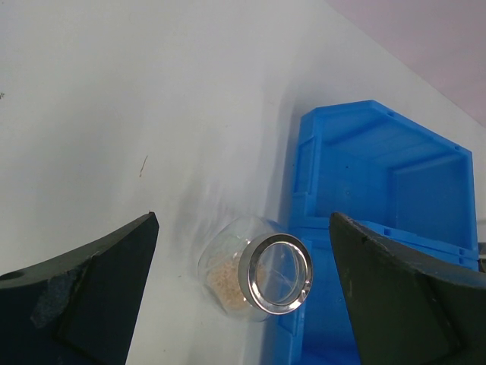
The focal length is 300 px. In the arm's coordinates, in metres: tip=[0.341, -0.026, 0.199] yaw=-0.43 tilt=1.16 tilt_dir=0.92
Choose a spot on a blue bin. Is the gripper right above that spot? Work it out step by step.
Blue bin: at (372, 166)
Spot straight below the gripper: (165, 238)
Gap right in the picture: about 0.321 m
Gap up in the picture: about 0.119 m
Picture right, in the arm's axes = (cos(yaw), sin(yaw)) = (cos(-0.43), sin(-0.43)) = (0.909, -0.417)
Picture up, in the arm's axes = (-sin(yaw), cos(yaw)) = (0.417, 0.909)
Move = gap right * picture right + gap up * picture up = 0.321 * (0.909, -0.417) + 0.119 * (0.417, 0.909) = (0.341, -0.026) m
Target = tip + move = (0.341, -0.026) + (0.341, -0.026) = (0.682, -0.052) m
Length of the move = sqrt(0.341^2 + (-0.026)^2) = 0.342 m
Lined up (within 0.02 m)? 0.342 >= 0.02, so no
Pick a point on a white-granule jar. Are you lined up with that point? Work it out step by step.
White-granule jar: at (255, 268)
Spot straight below the gripper: (165, 238)
Gap right in the picture: about 0.054 m
Gap up in the picture: about -0.027 m
Picture right, in the arm's axes = (cos(yaw), sin(yaw)) = (cos(-0.43), sin(-0.43)) = (0.909, -0.417)
Picture up, in the arm's axes = (-sin(yaw), cos(yaw)) = (0.417, 0.909)
Move = gap right * picture right + gap up * picture up = 0.054 * (0.909, -0.417) + (-0.027) * (0.417, 0.909) = (0.038, -0.047) m
Target = tip + move = (0.341, -0.026) + (0.038, -0.047) = (0.379, -0.073) m
Length of the move = sqrt(0.038^2 + (-0.047)^2) = 0.060 m
Lined up (within 0.02 m)? 0.060 >= 0.02, so no
